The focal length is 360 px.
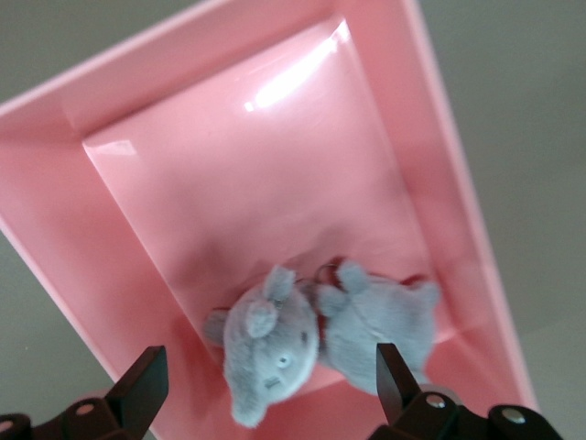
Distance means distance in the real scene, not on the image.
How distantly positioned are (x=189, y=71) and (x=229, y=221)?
11.7 cm

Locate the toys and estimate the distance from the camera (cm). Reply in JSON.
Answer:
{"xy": [276, 352], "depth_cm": 24.0}

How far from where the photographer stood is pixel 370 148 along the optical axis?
27.9cm

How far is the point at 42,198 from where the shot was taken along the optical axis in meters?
0.22

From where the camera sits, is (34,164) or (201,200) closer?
(34,164)

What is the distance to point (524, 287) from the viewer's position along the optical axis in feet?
1.05

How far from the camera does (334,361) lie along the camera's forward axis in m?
0.28

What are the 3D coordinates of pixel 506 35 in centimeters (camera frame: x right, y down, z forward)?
(15.5, -13.7, 25.8)

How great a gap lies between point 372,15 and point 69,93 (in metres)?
0.17

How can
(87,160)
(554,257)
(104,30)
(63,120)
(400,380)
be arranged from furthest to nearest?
1. (554,257)
2. (87,160)
3. (104,30)
4. (63,120)
5. (400,380)

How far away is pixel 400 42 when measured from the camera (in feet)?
0.62

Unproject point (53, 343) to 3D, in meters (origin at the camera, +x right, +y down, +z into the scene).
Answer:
(-0.222, 0.112, 0.322)

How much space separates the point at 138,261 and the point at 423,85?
243 millimetres

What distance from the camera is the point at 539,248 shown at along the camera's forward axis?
1.016ft

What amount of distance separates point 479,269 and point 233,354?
0.567 ft

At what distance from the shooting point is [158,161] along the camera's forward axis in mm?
278

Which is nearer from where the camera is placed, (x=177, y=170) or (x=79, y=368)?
(x=177, y=170)

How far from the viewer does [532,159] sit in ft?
0.94
